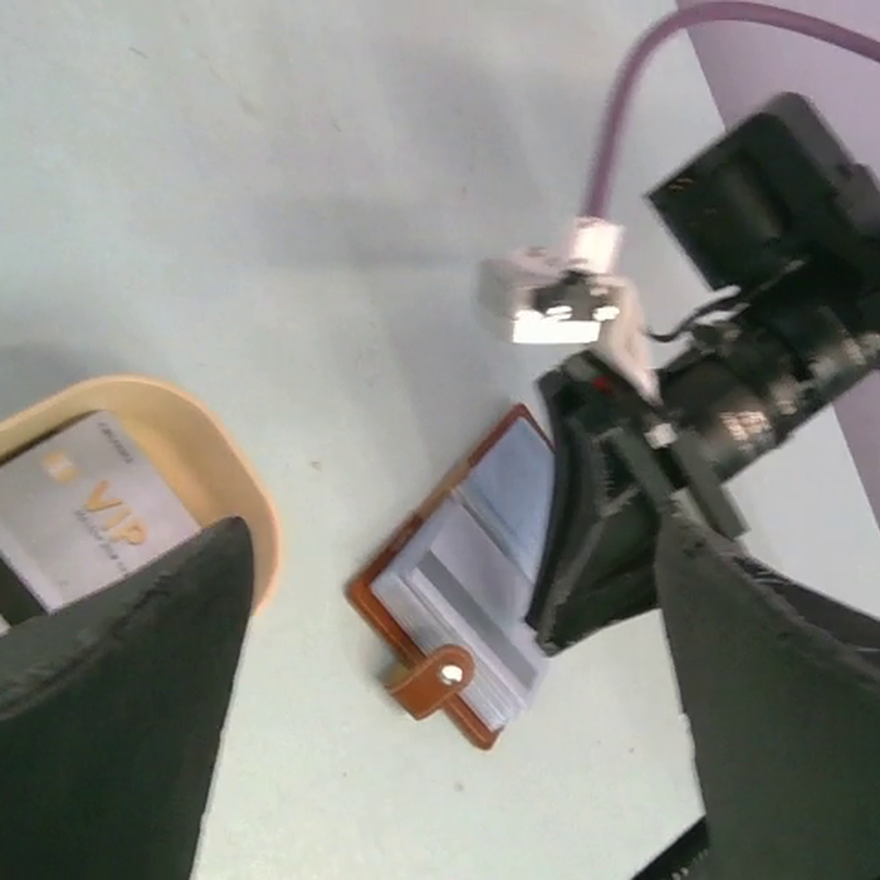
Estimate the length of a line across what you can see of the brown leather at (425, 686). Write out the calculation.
Real size ≈ 3.8 cm
Opposite edges: (399, 703), (472, 657)
Size in pixels = sqrt((472 - 399)^2 + (703 - 657)^2) = 86 px
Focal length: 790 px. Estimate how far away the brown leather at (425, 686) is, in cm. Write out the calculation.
Distance = focal length * real size / size in pixels = 790 * 3.8 / 86 = 34.9 cm
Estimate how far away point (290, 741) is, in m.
0.320
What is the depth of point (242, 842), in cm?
29.8
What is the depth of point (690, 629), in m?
0.130
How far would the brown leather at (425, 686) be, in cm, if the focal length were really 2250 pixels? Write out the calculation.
Distance = focal length * real size / size in pixels = 2250 * 3.8 / 86 = 99.4 cm
